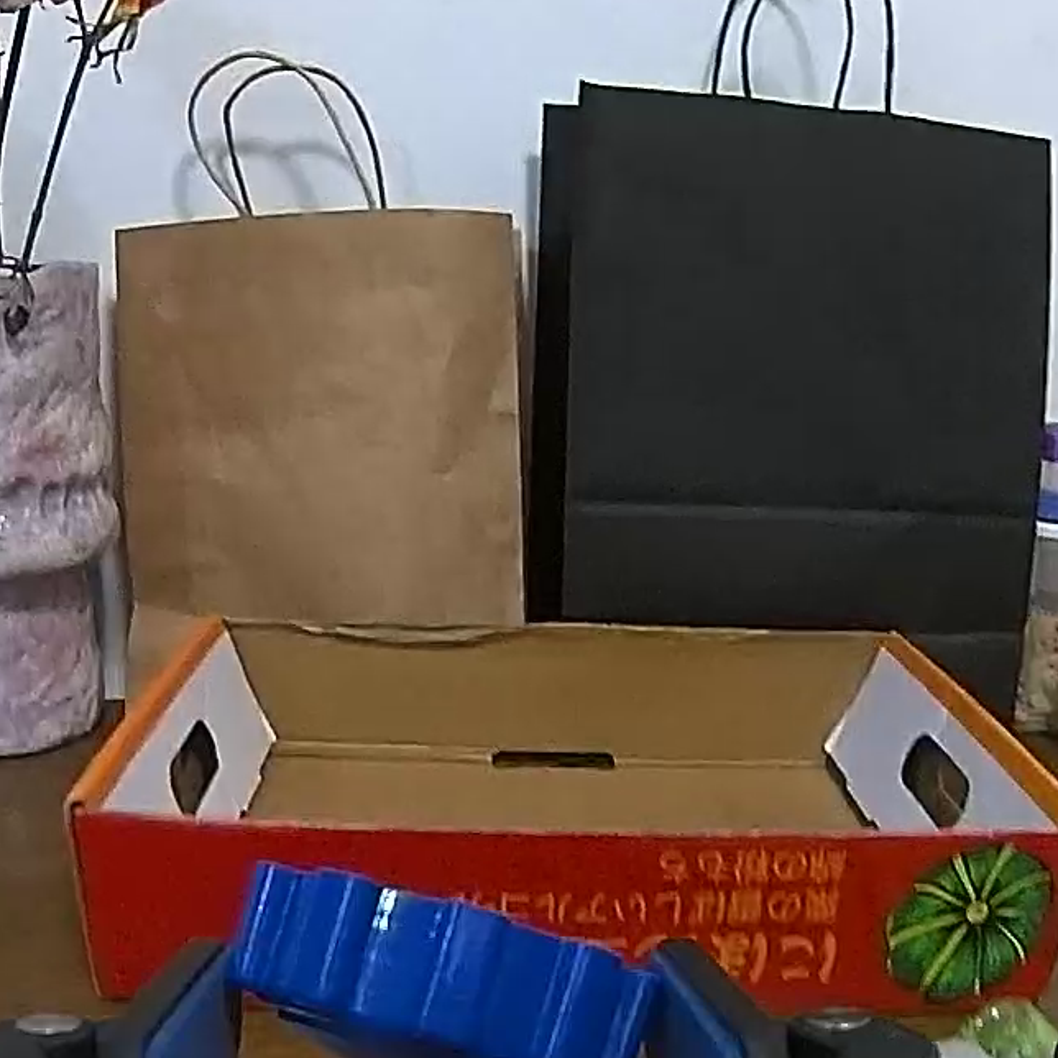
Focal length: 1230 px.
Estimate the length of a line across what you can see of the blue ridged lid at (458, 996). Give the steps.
True size ≈ 4.8 cm
Opposite edges: (234, 940), (640, 1043)
Size in the image = √((640 − 234)² + (1043 − 940)²) = 419 px
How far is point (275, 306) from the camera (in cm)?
60.0
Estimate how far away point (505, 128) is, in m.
0.63
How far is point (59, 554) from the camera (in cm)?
56.9
